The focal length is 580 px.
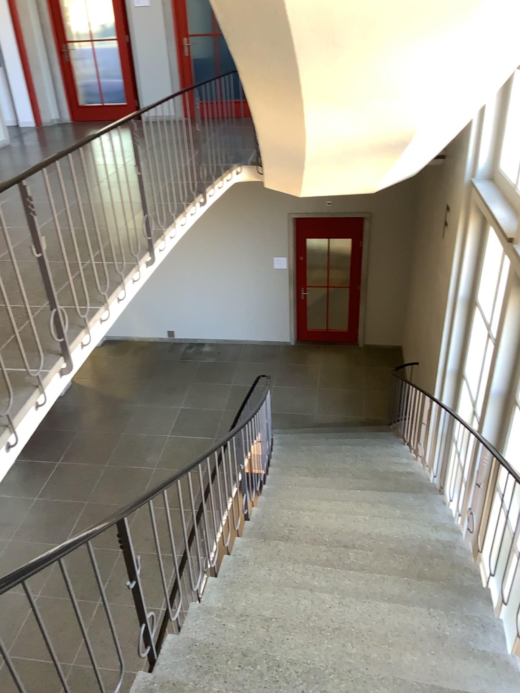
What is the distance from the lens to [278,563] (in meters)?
3.61

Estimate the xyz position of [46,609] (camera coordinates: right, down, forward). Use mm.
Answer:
(-629, 799, 1703)

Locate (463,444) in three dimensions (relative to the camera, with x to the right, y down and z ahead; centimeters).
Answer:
(154, 79, 435)

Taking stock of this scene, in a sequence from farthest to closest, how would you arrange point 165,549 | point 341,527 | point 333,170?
point 333,170 > point 341,527 > point 165,549

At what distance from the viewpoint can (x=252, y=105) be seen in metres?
3.70

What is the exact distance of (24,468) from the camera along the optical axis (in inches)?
103

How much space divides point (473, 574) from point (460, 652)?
931 millimetres

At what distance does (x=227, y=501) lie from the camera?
378 cm

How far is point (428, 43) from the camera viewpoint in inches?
104

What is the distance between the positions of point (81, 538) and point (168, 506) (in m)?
0.87

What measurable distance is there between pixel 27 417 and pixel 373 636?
1.97m

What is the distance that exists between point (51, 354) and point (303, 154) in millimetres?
2564

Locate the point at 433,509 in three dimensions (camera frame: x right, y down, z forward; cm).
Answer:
(146, 142, 481)

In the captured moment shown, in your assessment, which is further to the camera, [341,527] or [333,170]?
[333,170]

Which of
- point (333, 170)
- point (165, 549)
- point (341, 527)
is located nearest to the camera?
point (165, 549)

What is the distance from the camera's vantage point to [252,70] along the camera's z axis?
10.3 feet

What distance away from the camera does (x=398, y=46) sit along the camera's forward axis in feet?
8.75

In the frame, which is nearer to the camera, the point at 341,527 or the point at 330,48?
the point at 330,48

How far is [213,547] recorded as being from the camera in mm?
3578

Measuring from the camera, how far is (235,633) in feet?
9.12

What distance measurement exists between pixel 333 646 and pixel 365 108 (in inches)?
115

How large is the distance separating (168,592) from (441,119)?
3210 millimetres
